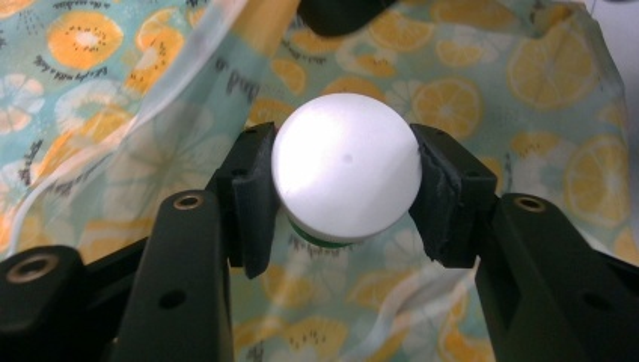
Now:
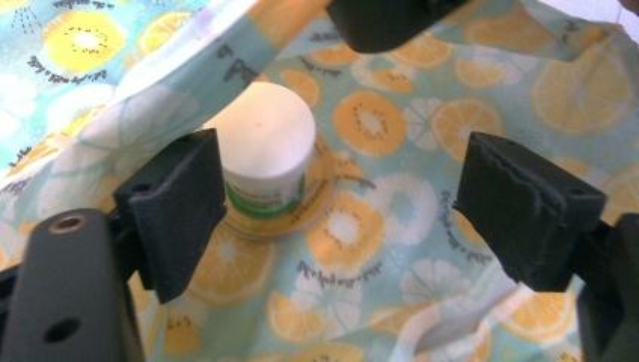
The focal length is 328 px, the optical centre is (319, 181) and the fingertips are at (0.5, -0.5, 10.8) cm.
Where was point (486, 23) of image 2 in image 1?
[447, 2]
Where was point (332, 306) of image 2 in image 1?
[319, 273]
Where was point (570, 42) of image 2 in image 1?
[537, 20]
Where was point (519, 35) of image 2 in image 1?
[480, 14]
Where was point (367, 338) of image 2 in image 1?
[352, 313]
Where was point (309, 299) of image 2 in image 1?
[299, 267]
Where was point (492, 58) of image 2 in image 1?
[470, 37]
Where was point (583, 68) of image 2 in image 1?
[553, 45]
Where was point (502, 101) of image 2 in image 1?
[480, 80]
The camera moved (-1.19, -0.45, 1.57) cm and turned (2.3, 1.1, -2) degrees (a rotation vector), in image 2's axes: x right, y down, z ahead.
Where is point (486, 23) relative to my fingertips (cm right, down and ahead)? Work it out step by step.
Same point in image 1: (447, 2)
Lens distortion: small
Without the rotation = (447, 2) rotated by (-2.3, -1.1, 2) degrees = (443, 24)
Shift in x = 443 − 486 = -43 px
Pixels from centre = 443 − 319 = 124 px
Depth = (focal length × move right − pixels from centre × move ahead) / shift = (328 × (-1.19) − 124 × 1.57) / (-43) = (-390.32 − 194.68) / (-43) = -585 / (-43) = 13.6 cm
Right of the camera = (x − centre x) × depth / focal length = (486 − 319) × 13.6 / 328 = 6.9 cm
Down from the camera = (y − centre y) × depth / focal length = (23 − 181) × 13.6 / 328 = -6.6 cm
Offset = (right, down, depth) − fingertips = (6.9, -6.6, 13.6) − (0.5, -0.5, 10.8) = (6.4, -6.1, 2.8) cm
Between the fingers? no
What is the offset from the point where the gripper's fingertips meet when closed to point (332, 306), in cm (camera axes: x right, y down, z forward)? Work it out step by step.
Same point in image 1: (319, 273)
Lens distortion: small
Without the rotation = (319, 273) rotated by (-2.3, -1.1, 2) degrees = (309, 287)
Shift in x = 309 − 332 = -23 px
Pixels from centre = 309 − 319 = -10 px
Depth = (focal length × move right − pixels from centre × move ahead) / shift = (328 × (-1.19) − (-10) × 1.57) / (-23) = (-390.32 − (-15.7)) / (-23) = -374.62 / (-23) = 16.3 cm
Right of the camera = (x − centre x) × depth / focal length = (332 − 319) × 16.3 / 328 = 0.6 cm
Down from the camera = (y − centre y) × depth / focal length = (306 − 181) × 16.3 / 328 = 6.2 cm
Offset = (right, down, depth) − fingertips = (0.6, 6.2, 16.3) − (0.5, -0.5, 10.8) = (0.1, 6.7, 5.5) cm
Between the fingers? no
